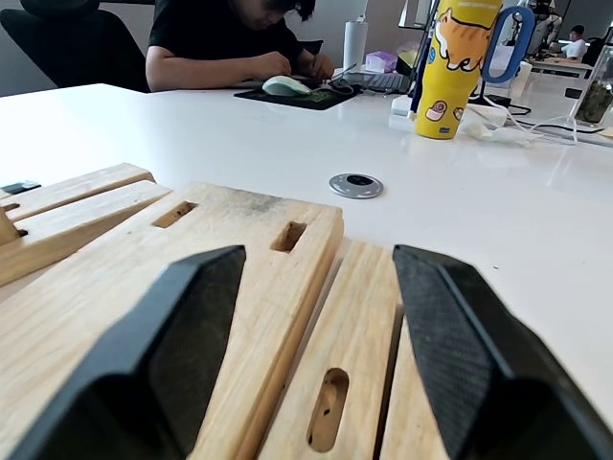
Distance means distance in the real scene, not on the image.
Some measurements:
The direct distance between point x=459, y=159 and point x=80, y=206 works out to 425 mm.
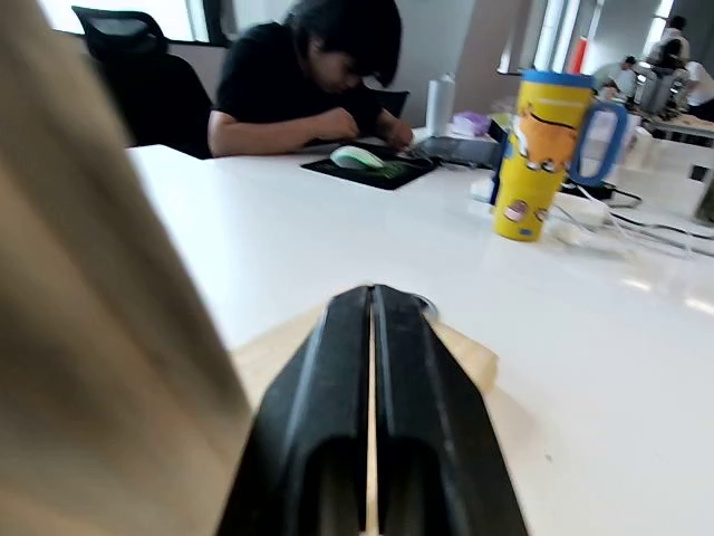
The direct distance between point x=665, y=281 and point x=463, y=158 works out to 589 mm.
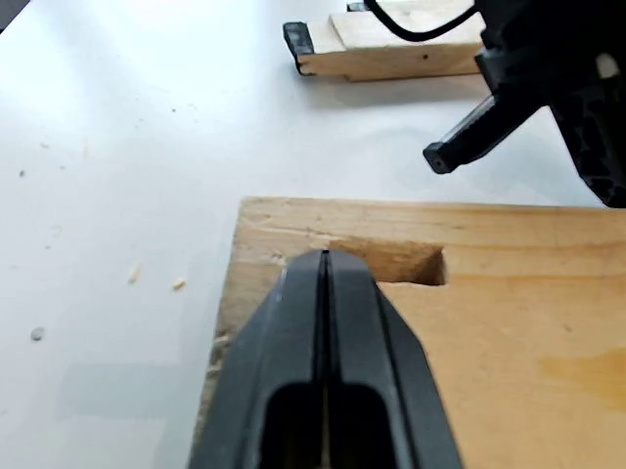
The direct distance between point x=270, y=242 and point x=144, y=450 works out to 72 mm.
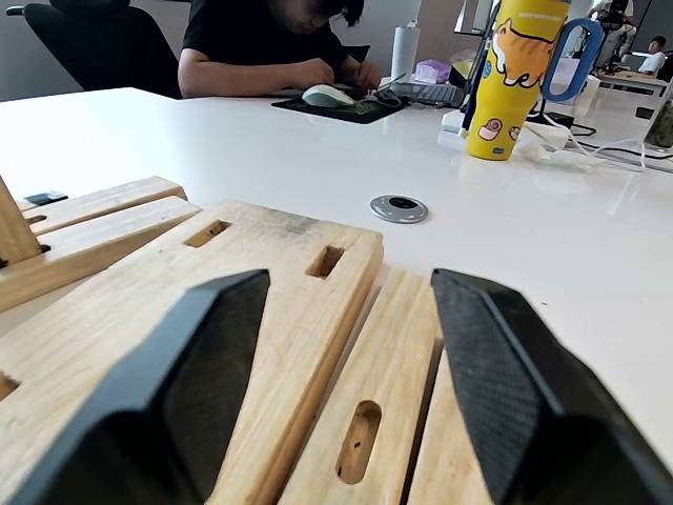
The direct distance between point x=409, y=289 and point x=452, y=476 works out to 97 mm.
